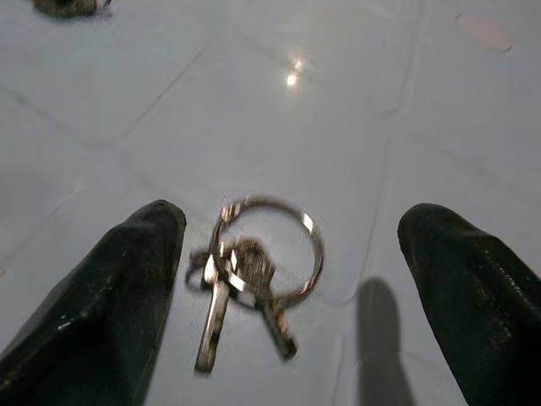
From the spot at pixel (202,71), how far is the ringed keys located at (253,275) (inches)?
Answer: Roughly 4.3 in.
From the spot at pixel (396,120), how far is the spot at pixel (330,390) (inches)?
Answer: Roughly 5.4 in.
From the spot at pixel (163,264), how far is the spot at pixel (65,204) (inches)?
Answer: Roughly 2.3 in.
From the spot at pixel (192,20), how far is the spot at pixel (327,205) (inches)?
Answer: Roughly 5.2 in.
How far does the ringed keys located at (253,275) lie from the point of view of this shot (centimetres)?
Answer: Roughly 11.9 cm.
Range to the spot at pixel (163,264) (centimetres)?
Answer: Roughly 8.3 cm.
